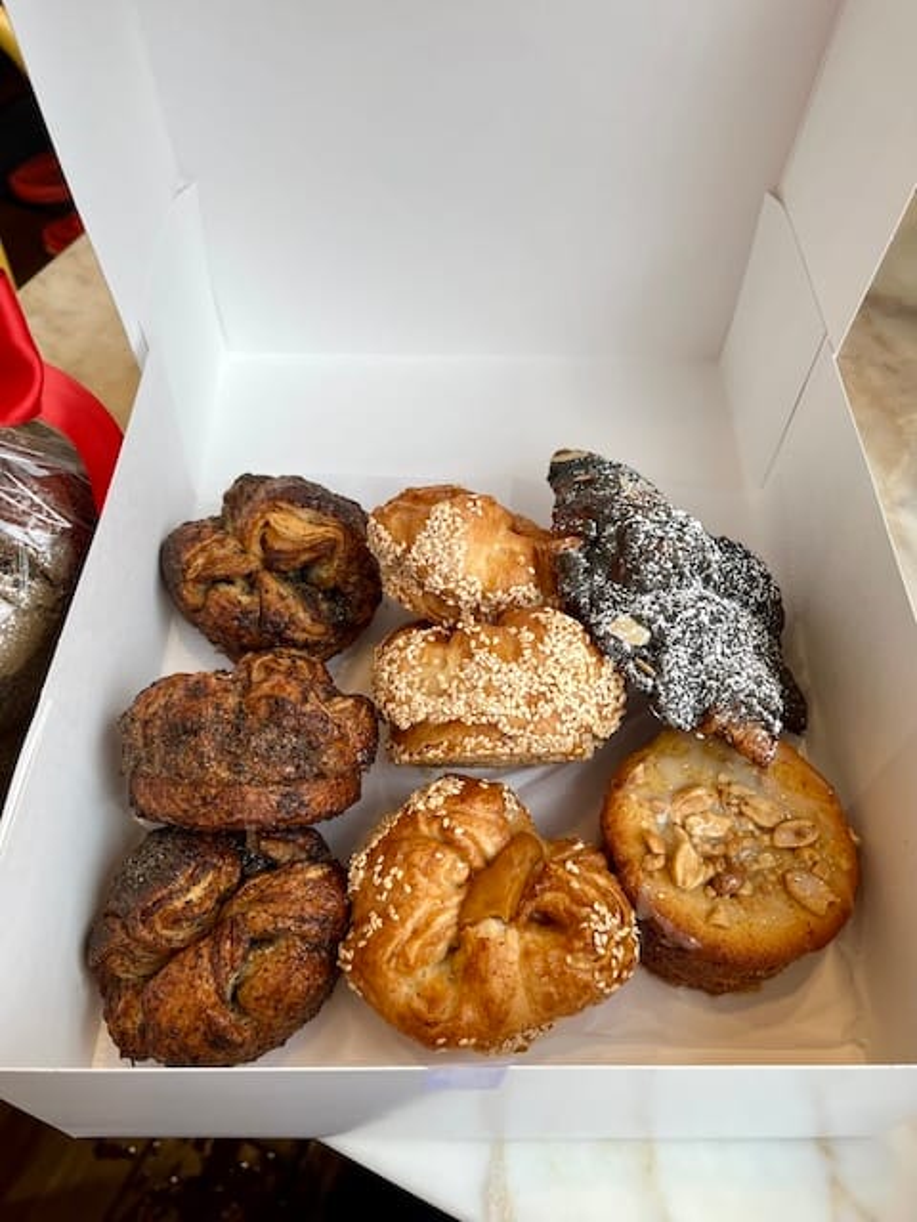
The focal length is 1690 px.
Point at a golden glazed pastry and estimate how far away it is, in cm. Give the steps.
Position in the image: (482, 919)
Endpoints: (348, 881), (631, 969)
Span in pixels = √((631 - 348)² + (969 - 881)²) = 296 px
Real span ≈ 9.3 cm
Distance from the camera = focal length · real span / span in pixels = 1690 · 9.3 / 296 = 53.1 cm
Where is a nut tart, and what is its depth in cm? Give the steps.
Position in the image: (728, 860)
Endpoints: (633, 753), (809, 951)
Span in pixels = √((809 - 633)² + (951 - 753)²) = 265 px
Real span ≈ 8.8 cm
Distance from the camera = focal length · real span / span in pixels = 1690 · 8.8 / 265 = 56.1 cm
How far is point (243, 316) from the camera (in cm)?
74.5
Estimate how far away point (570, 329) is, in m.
0.744
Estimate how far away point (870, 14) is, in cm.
59.4
